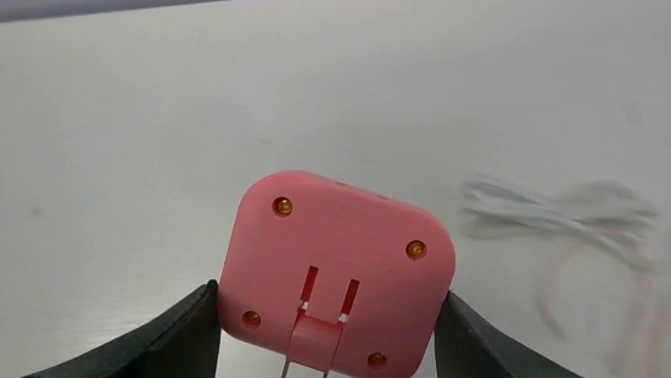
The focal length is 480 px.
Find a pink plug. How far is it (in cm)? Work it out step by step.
Pixel: (337, 273)
Endpoints: (226, 263), (433, 329)
Span in the image = sqrt((433 - 226)^2 + (329 - 263)^2) = 217 px
Real span: about 6.3 cm
Depth = focal length * real span / span in the image = 480 * 6.3 / 217 = 13.9 cm
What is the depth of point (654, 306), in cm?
42.8
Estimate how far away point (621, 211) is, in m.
0.441
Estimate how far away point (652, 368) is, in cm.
41.8
